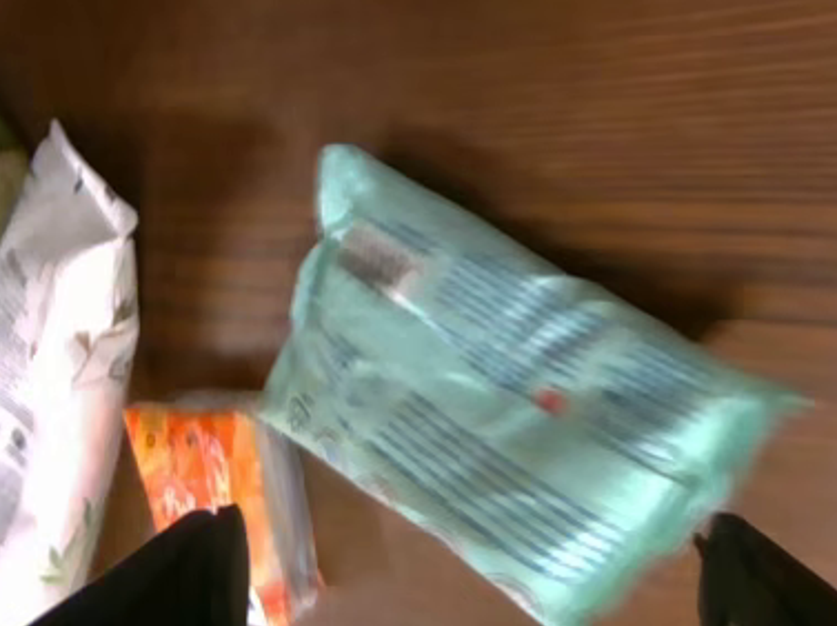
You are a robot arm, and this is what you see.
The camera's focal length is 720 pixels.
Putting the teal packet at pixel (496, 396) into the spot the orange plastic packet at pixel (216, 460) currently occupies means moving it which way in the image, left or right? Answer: left
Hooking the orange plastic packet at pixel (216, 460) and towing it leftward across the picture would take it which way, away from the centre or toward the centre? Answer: away from the centre
